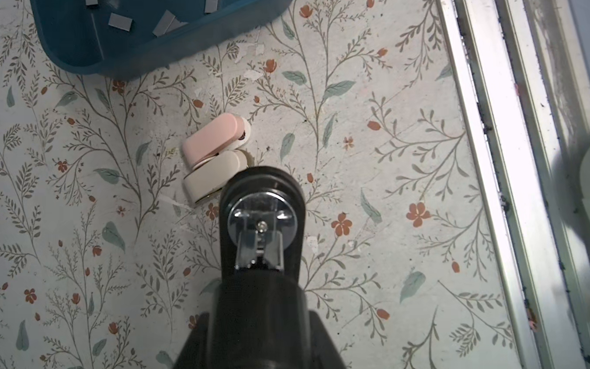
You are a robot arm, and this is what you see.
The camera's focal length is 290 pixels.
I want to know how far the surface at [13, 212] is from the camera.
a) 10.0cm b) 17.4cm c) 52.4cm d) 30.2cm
d
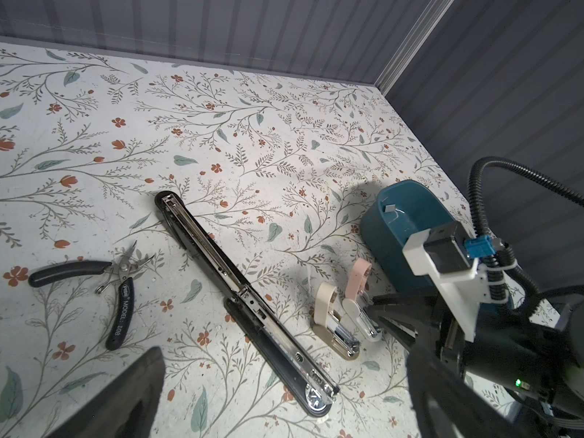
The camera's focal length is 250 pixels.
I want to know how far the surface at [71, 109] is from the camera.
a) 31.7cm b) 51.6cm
a
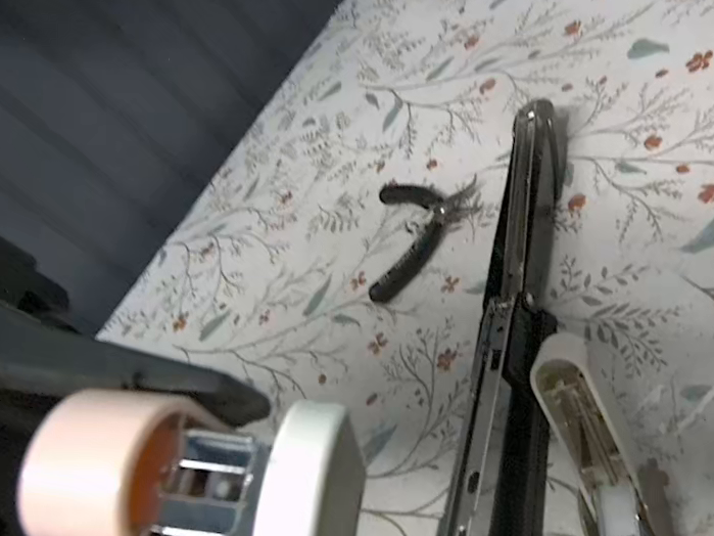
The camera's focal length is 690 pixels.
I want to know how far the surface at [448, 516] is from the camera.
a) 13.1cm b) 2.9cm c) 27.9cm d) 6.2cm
c
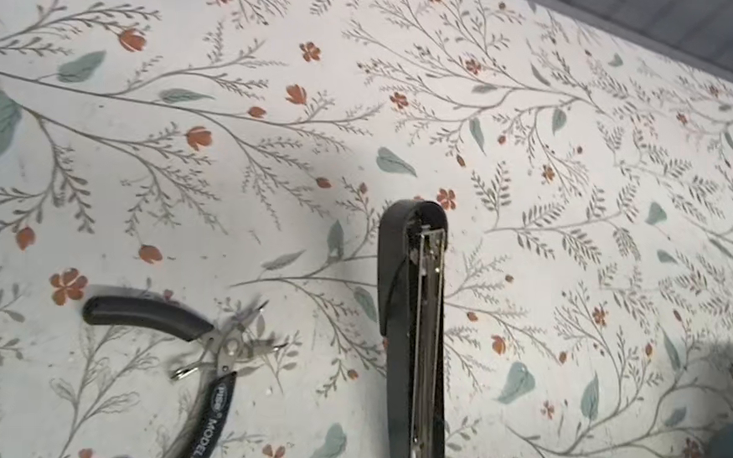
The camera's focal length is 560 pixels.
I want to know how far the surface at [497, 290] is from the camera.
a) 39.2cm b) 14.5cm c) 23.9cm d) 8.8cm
a
